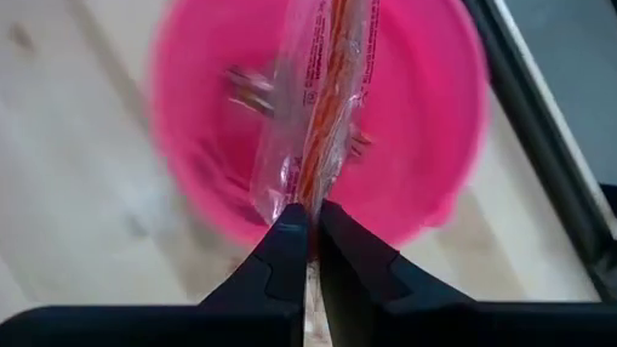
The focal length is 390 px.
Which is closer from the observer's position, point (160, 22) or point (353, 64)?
point (353, 64)

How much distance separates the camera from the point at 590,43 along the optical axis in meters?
1.310

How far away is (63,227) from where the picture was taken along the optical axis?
10.00 inches

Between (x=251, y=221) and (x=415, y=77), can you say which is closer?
(x=251, y=221)

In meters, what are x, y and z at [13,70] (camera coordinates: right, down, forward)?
(-0.194, -0.067, 0.242)

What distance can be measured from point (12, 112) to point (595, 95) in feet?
5.149

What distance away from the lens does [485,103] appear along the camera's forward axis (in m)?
0.180

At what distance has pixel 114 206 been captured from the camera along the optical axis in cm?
26.0

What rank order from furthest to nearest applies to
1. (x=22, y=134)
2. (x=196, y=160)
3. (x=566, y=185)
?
(x=566, y=185) → (x=22, y=134) → (x=196, y=160)

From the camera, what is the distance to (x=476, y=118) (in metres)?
0.180

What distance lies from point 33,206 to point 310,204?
23.4cm

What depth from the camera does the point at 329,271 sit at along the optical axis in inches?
3.52

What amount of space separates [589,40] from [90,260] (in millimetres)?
1563

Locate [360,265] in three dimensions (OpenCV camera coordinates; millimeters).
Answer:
(9, 16, 73)

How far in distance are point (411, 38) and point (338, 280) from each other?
16.0 centimetres

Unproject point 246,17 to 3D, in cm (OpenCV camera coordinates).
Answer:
(-3.3, -8.4, 20.7)

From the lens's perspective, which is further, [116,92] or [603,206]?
[603,206]

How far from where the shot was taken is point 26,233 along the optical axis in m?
0.250

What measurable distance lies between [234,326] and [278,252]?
42 millimetres

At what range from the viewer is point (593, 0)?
1304mm

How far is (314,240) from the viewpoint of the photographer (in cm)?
9.7

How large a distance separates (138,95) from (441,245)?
0.245 metres

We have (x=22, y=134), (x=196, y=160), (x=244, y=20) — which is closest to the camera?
(x=196, y=160)
